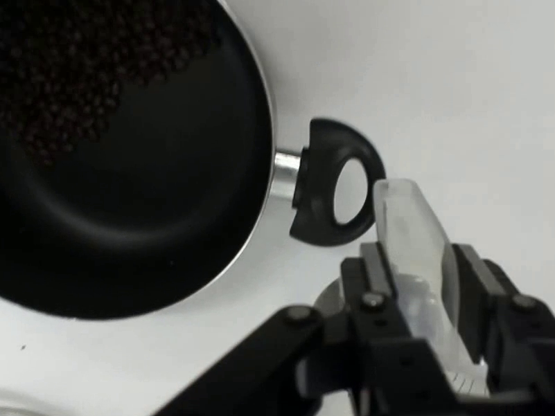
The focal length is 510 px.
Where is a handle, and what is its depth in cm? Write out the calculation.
Pixel: (338, 144)
Endpoints: (323, 246), (352, 128)
Apparent size = sqrt((352 - 323)^2 + (246 - 128)^2) = 122 px
Real size: about 8.3 cm
Distance = focal length * real size / apparent size = 510 * 8.3 / 122 = 34.7 cm
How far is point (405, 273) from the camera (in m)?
0.161
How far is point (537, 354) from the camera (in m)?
0.101
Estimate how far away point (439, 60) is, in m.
0.408
